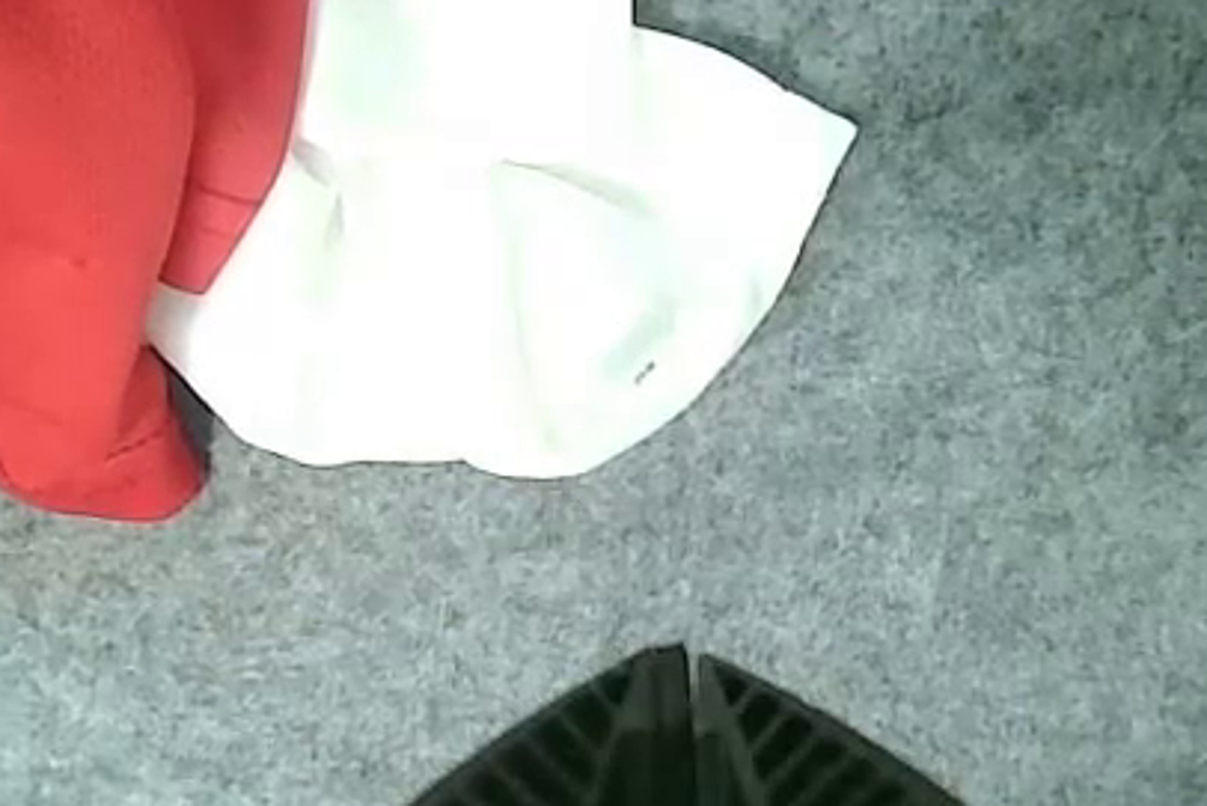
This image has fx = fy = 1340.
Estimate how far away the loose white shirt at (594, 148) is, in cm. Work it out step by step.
Actual span ≈ 7.8 cm
Edges: (310, 48), (812, 225)
Span in pixels = sqrt((812 - 310)^2 + (225 - 48)^2) = 532 px
Depth = focal length * actual span / span in pixels = 1340 * 7.8 / 532 = 19.6 cm
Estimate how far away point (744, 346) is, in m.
0.221
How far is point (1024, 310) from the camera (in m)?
0.218
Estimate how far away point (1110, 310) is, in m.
0.217
